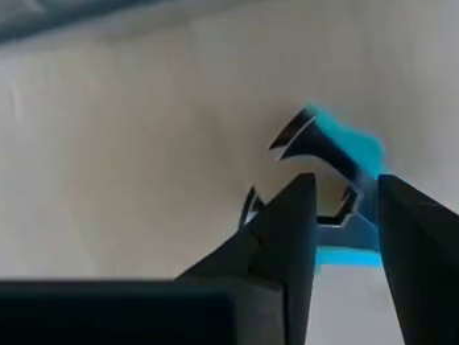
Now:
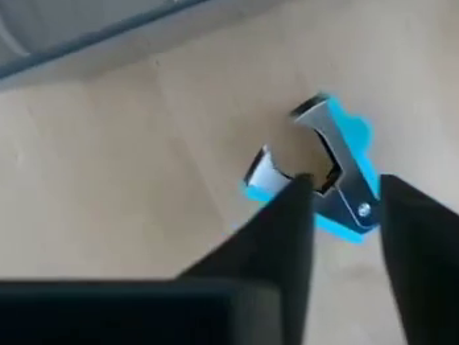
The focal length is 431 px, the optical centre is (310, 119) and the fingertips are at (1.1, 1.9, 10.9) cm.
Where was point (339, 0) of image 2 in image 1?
out of view
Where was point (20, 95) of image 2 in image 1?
[37, 55]
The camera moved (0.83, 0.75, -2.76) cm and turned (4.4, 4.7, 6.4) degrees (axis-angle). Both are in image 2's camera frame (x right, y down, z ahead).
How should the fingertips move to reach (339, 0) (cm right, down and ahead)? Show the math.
In image 1: out of view, so can't triangulate
Estimated depth ≈ 16.0 cm
Right of the camera = (x - centre x) · depth / focal length = (339 - 310) · 16.0 / 431 = 1.1 cm
Down from the camera = (y - centre y) · depth / focal length = (0 - 119) · 16.0 / 431 = -4.4 cm
From the fingertips = (right, down, depth) - fingertips = (1.1, -4.4, 16.0) - (1.1, 1.9, 10.9) = (0.0, -6.3, 5.1) cm
Would closing now pinch that exact spot? no
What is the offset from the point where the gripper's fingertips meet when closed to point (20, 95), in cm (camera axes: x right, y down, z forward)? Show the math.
In image 1: (37, 55)
Lens distortion: small
Without the rotation = (37, 55) rotated by (-4.4, -4.7, -6.4) degrees = (-17, 120)
Disparity in x = -17 - 20 = -37 px
Pixels from centre = -17 - 310 = -327 px
Depth = (focal length · move right - pixels from centre · move ahead) / disparity = (431 · 0.83 - (-327) · (-2.76)) / (-37) = (357.73 - 902.52) / (-37) = -544.79 / (-37) = 14.7 cm
Right of the camera = (x - centre x) · depth / focal length = (20 - 310) · 14.7 / 431 = -9.9 cm
Down from the camera = (y - centre y) · depth / focal length = (95 - 119) · 14.7 / 431 = -0.8 cm
From the fingertips = (right, down, depth) - fingertips = (-9.9, -0.8, 14.7) - (1.1, 1.9, 10.9) = (-11.0, -2.7, 3.8) cm
Would closing now pinch that exact spot? no
